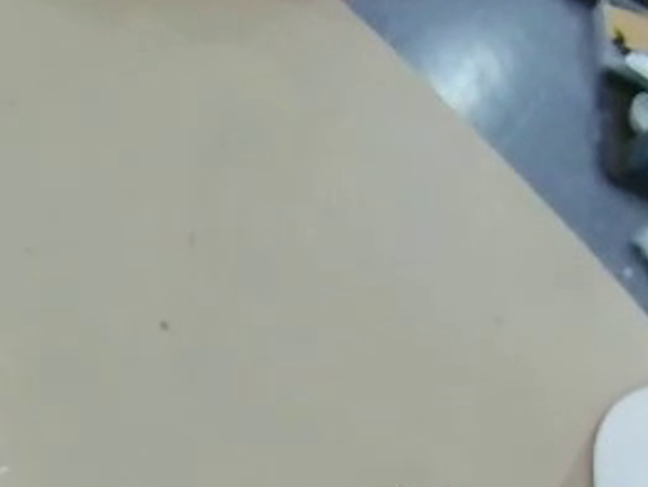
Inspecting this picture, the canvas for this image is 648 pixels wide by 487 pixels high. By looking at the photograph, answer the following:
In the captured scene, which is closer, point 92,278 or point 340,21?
point 92,278

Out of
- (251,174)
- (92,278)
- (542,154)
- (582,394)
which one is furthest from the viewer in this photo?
(542,154)

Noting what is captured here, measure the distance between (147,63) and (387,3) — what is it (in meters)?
1.383

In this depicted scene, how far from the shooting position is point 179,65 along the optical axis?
1.718ft

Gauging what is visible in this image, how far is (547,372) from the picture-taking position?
551mm

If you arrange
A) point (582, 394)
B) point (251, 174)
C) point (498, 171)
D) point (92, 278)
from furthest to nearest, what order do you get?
1. point (498, 171)
2. point (582, 394)
3. point (251, 174)
4. point (92, 278)

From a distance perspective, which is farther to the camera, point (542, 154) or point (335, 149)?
point (542, 154)

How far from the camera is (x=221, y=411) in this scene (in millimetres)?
458

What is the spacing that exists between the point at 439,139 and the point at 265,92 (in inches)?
4.70

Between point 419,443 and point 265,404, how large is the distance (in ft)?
0.307

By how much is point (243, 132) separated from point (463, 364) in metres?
0.189

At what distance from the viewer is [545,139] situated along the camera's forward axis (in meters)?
1.870

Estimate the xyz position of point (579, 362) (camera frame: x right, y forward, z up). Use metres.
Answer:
(0.167, 0.563, -0.075)

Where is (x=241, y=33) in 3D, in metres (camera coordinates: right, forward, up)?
(-0.049, 0.550, 0.131)

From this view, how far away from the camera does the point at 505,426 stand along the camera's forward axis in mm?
524

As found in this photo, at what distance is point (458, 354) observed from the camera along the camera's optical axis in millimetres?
528

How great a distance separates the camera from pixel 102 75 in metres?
0.501

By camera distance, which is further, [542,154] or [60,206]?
[542,154]

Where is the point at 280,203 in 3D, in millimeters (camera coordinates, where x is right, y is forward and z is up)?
(-25, 516, 23)

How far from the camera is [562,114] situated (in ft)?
6.295

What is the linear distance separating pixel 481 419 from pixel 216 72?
0.258m

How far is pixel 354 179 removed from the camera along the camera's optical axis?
21.39 inches

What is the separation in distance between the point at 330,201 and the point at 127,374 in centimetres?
16.2
